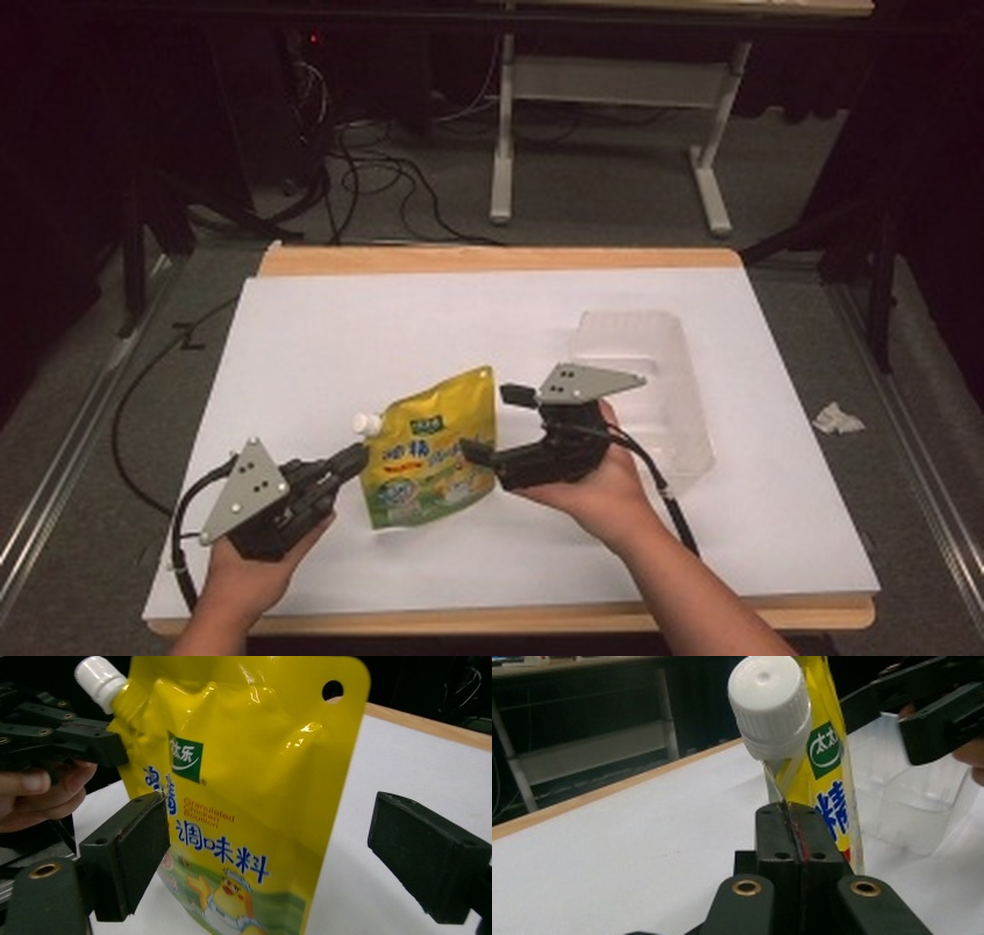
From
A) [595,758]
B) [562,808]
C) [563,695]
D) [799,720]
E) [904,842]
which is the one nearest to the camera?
[799,720]

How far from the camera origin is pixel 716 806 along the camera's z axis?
1.450ft

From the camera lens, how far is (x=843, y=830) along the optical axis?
16.0 cm

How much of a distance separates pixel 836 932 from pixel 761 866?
22 mm

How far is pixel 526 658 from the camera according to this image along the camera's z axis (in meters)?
1.063

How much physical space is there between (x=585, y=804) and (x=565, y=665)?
801mm

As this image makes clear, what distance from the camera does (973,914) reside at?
26.4cm

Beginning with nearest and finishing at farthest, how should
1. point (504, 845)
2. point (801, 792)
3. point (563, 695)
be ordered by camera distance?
point (801, 792) → point (504, 845) → point (563, 695)

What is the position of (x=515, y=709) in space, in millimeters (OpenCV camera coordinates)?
(-947, -362, 1534)

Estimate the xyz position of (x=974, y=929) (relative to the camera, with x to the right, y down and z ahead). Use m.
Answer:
(0.180, 0.101, 0.252)

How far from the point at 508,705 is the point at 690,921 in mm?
1605

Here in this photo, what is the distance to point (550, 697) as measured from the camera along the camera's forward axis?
1.585m

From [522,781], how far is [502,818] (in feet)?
1.130

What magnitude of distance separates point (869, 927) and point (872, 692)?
208 millimetres

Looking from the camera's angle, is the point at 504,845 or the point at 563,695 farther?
the point at 563,695

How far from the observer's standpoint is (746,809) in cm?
43.1

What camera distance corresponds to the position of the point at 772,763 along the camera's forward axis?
0.441ft

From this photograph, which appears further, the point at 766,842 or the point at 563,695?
the point at 563,695

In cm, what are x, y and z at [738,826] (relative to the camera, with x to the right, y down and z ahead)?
(0.1, 3.5, 40.1)

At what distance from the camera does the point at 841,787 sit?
159 mm

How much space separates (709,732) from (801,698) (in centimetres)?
197.5

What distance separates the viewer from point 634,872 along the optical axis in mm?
337

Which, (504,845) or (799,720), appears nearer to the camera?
(799,720)
